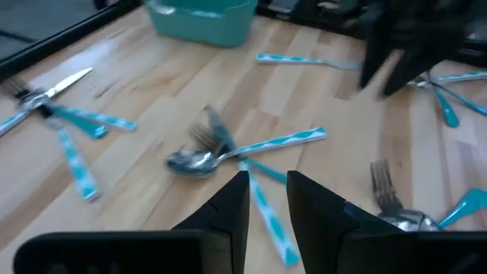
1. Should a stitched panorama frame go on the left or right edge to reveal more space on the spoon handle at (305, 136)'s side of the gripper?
right
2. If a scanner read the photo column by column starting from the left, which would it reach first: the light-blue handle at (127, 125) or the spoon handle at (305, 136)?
the light-blue handle
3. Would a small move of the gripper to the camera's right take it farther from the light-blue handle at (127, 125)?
yes
